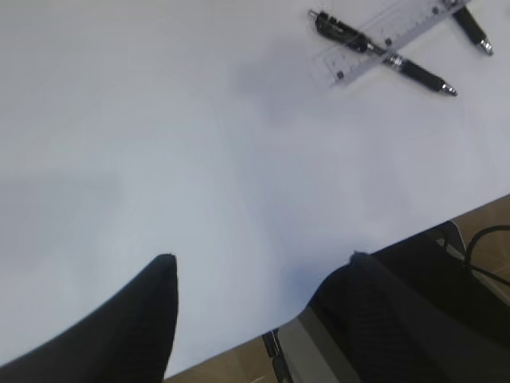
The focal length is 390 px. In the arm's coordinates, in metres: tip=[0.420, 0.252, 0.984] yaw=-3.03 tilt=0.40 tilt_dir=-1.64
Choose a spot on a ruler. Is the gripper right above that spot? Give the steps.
Ruler: at (390, 32)
Going straight down, the gripper lands at: (239, 222)
Error right in the image ≈ 0.131 m
Error up in the image ≈ 0.167 m
Image right, in the arm's axes = (cos(yaw), sin(yaw)) = (cos(-3.03), sin(-3.03)) = (-0.994, -0.111)
Image up, in the arm's axes = (-sin(yaw), cos(yaw)) = (0.111, -0.994)
Move = error right × image right + error up × image up = 0.131 × (-0.994, -0.111) + 0.167 × (0.111, -0.994) = (-0.112, -0.181) m
Goal = tip + move = (0.420, 0.252) + (-0.112, -0.181) = (0.308, 0.071) m
Length of the move = √((-0.112)² + (-0.181)²) = 0.213 m
Lined up (within 0.02 m)? 0.213 ≥ 0.02, so no
